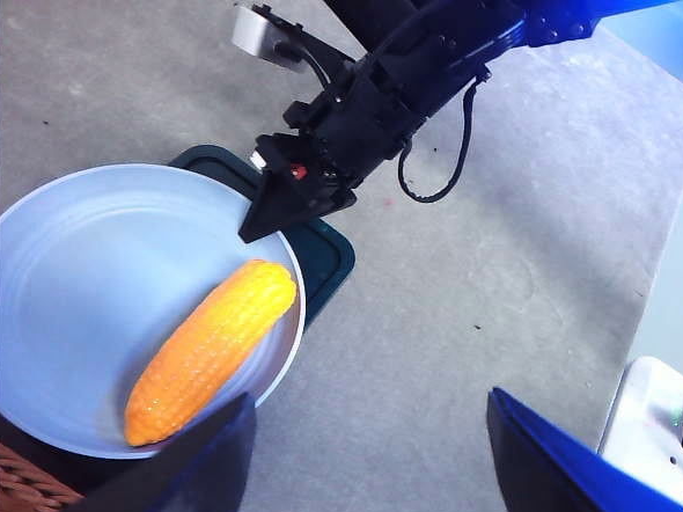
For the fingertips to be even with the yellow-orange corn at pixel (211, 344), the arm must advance 184 mm.
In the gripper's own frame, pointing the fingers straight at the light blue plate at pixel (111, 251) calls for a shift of 185 mm to the left and 41 mm down.
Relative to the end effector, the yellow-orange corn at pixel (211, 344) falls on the left.
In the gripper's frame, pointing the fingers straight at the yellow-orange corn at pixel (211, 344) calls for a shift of 101 mm to the left and 80 mm down.
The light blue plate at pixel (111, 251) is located 313 mm from the end effector's fingertips.
